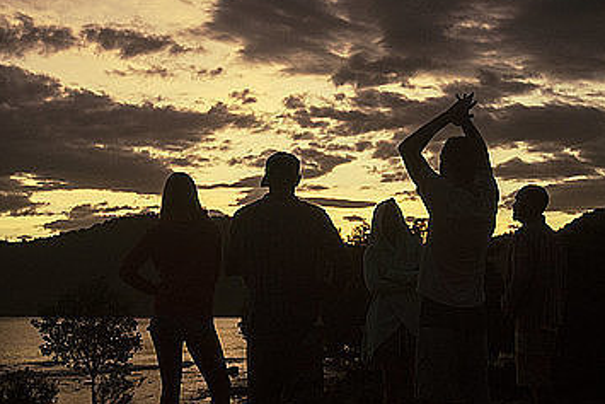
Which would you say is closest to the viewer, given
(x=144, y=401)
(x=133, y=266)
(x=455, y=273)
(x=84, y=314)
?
(x=455, y=273)

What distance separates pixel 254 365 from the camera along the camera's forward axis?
4.93m

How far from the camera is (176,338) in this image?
6.22 metres

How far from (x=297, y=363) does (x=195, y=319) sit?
157 cm

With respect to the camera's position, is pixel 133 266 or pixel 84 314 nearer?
pixel 133 266

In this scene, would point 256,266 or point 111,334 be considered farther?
point 111,334

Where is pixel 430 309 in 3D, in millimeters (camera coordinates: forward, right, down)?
(4979, 809, 681)

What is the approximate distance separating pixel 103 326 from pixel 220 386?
24.2 metres

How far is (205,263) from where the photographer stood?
6.40m

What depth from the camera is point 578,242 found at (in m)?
20.2

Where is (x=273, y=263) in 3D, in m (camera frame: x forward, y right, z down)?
(4.92, -0.18, 0.39)

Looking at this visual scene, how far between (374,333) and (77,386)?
51.5 metres

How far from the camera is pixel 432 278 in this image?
195 inches

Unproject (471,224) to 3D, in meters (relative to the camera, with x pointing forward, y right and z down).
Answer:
(4.89, 1.05, 0.14)

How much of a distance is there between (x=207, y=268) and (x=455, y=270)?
2.30 m

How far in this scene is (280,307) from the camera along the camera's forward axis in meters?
4.89

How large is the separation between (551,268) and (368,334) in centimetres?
184

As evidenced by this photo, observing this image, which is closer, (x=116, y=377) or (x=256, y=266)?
(x=256, y=266)

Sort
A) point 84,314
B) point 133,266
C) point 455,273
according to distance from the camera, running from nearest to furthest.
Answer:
point 455,273, point 133,266, point 84,314

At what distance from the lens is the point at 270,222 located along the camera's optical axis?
196 inches

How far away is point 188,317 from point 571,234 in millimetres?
16573

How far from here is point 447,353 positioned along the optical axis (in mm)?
4915

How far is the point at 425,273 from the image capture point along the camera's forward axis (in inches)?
198
